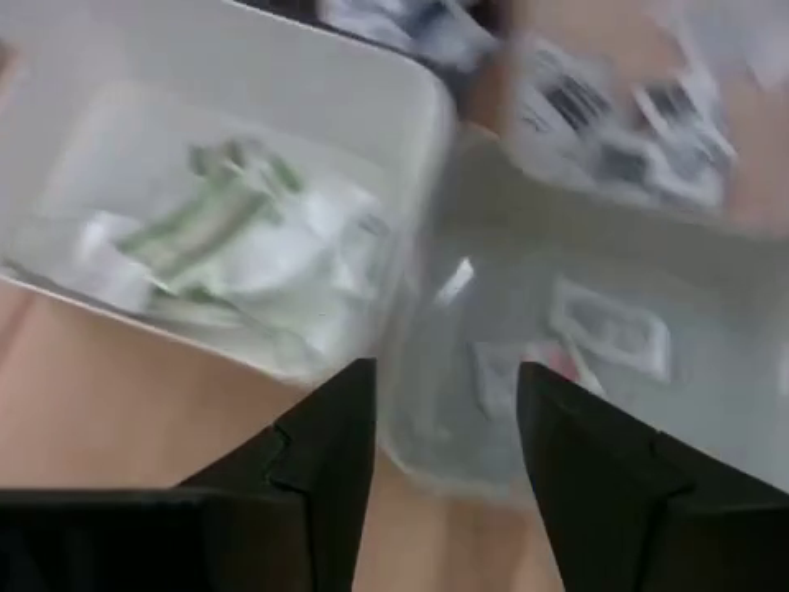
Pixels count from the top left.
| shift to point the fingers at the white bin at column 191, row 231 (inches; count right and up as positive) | -5, +0 |
